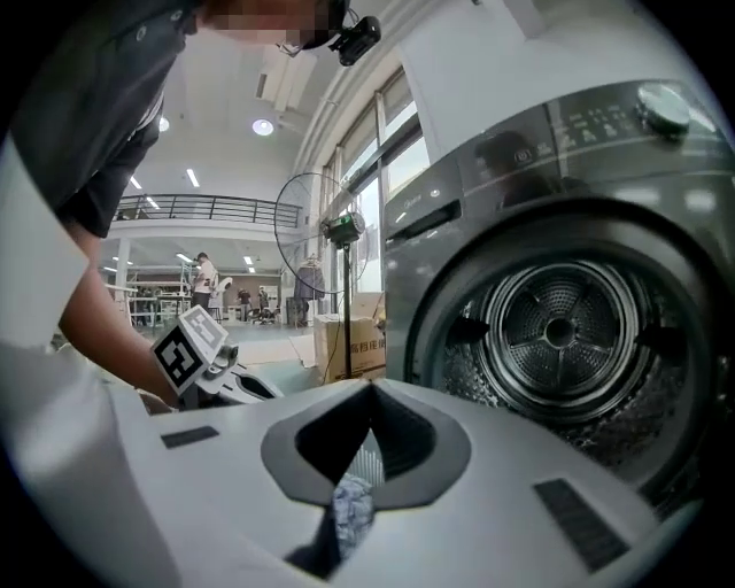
Tell me the distance from the viewpoint to the surface at (269,145). (in m)
3.20
From this vantage point, how far off is the surface at (255,277), in m?
4.76
Please tell me the depth of the surface at (347,231) as seen from the camera. (in m)
0.91
What depth would a depth sensor at the camera report for the surface at (502,380), in m?
0.50
How far does the camera sit from the surface at (248,354), in m?
1.76
Is the distance from the camera to the surface at (451,270) greater than the distance to the surface at (280,171)? Yes or no?
No
